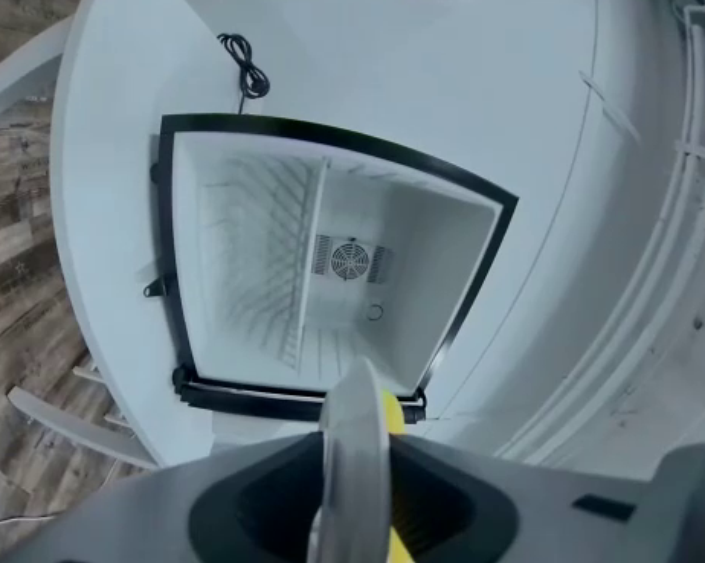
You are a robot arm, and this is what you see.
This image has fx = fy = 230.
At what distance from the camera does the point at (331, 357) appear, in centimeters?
46.5

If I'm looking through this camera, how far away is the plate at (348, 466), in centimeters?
8.8

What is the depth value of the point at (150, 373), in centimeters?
26.3

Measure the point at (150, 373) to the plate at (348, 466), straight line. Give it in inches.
13.9

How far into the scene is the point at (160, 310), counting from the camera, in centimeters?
29.6

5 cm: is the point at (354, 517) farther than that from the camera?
Yes

